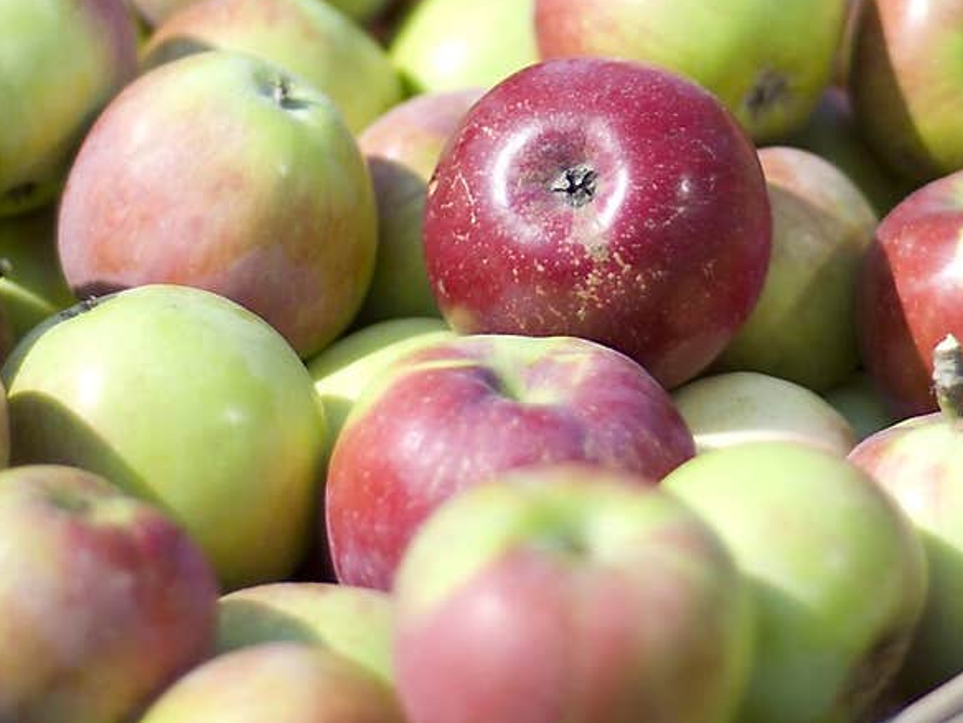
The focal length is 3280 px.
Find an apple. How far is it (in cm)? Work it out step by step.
Position in the image: (485, 438)
Edge pixels: (324, 492), (650, 377)
Size in pixels = √((650 − 324)² + (492 − 377)²) = 346 px
Actual size ≈ 6.6 cm
Distance from the camera = focal length × actual size ÷ size in pixels = 3280 × 6.6 ÷ 346 = 62.6 cm
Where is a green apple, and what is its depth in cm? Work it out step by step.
Position in the image: (180, 420)
Edge pixels: (40, 327), (317, 507)
Size in pixels = √((317 − 40)² + (507 − 327)²) = 330 px
Actual size ≈ 6.5 cm
Distance from the camera = focal length × actual size ÷ size in pixels = 3280 × 6.5 ÷ 330 = 64.6 cm
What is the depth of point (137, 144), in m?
0.695
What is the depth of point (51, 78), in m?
0.716
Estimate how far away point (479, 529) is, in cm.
55.6
